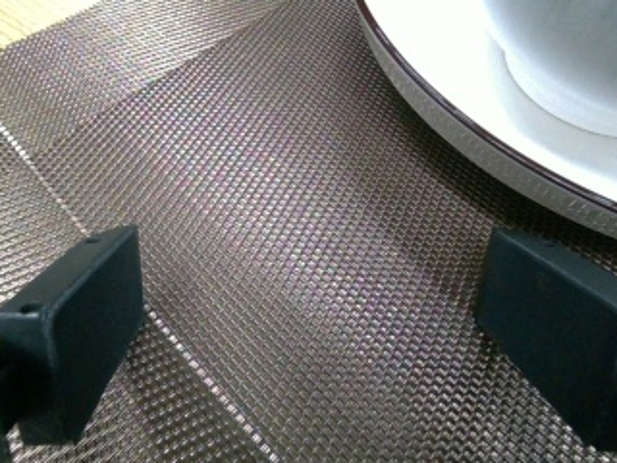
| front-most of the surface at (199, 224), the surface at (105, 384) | surface at (105, 384) |
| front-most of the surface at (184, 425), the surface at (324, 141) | surface at (184, 425) |
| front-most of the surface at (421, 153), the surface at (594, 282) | surface at (594, 282) |
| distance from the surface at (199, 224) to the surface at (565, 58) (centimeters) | 9.3 |
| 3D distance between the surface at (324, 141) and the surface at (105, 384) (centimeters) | 8.9 |
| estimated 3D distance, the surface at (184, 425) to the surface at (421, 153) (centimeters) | 9.8 |
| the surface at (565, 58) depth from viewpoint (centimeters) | 9.5 |
